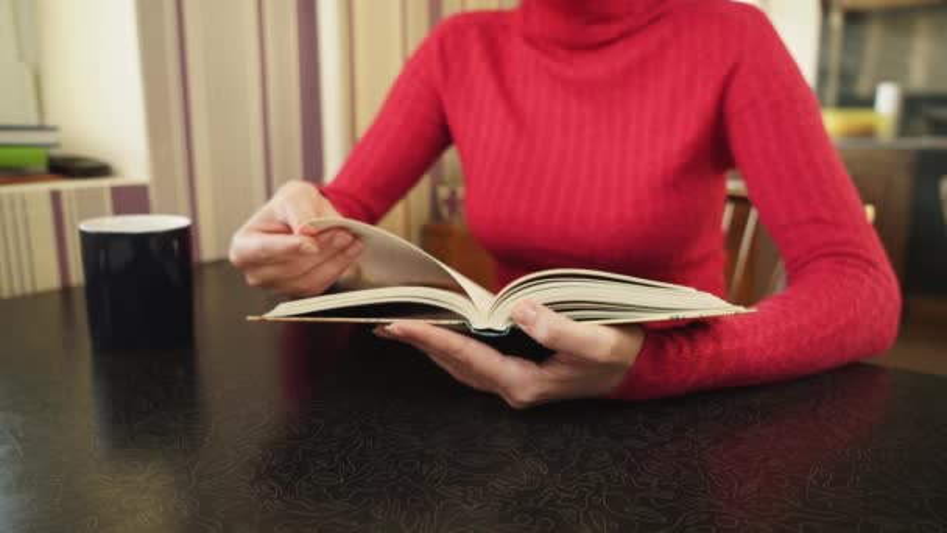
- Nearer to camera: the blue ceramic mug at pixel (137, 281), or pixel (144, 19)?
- the blue ceramic mug at pixel (137, 281)
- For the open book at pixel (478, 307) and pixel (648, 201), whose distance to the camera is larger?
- pixel (648, 201)
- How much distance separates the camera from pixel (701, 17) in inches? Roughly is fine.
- 39 inches
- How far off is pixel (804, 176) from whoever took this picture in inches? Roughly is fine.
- 35 inches
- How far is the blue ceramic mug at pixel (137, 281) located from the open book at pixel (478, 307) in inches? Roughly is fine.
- 10 inches
